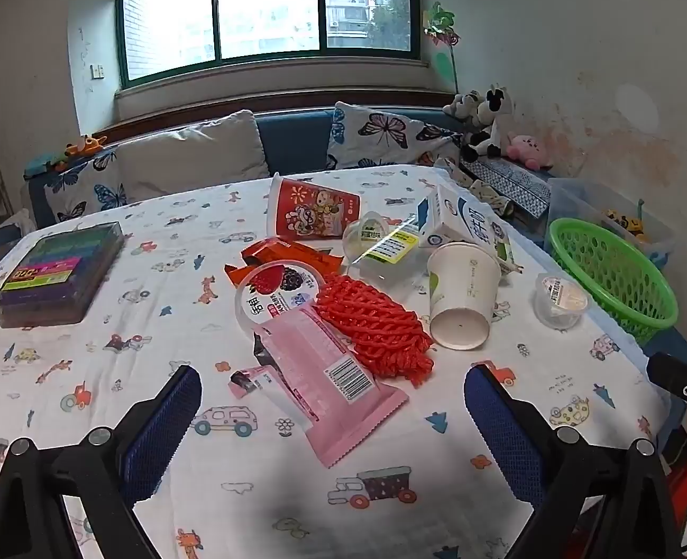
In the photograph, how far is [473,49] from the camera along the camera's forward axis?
53.00 inches

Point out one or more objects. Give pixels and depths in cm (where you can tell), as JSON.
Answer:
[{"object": "pink wrapper", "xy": [326, 393], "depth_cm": 21.4}, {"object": "yogurt cup", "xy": [278, 287], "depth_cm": 30.8}, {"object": "red foam net", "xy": [376, 335]}, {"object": "toppled paper cup", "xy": [463, 295], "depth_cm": 25.5}]

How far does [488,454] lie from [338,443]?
0.109 metres

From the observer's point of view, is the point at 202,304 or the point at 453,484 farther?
the point at 202,304

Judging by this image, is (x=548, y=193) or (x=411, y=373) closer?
(x=411, y=373)

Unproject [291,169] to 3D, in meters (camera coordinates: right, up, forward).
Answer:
(-0.216, 0.463, 1.312)

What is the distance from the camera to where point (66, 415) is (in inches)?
7.69

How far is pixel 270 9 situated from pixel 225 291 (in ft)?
7.007

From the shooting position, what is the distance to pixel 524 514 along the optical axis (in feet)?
0.494

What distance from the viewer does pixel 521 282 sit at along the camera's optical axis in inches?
14.03

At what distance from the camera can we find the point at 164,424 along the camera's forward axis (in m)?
0.072

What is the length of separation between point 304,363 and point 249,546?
136mm

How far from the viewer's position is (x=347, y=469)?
0.632 ft

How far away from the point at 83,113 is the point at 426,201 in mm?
1750

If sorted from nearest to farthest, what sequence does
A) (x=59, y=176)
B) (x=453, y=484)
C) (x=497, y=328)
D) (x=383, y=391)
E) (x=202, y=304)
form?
1. (x=453, y=484)
2. (x=383, y=391)
3. (x=497, y=328)
4. (x=202, y=304)
5. (x=59, y=176)

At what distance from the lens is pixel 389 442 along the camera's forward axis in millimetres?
209

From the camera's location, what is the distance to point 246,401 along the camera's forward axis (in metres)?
0.236

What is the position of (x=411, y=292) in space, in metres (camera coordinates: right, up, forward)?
(0.073, -0.014, 0.345)
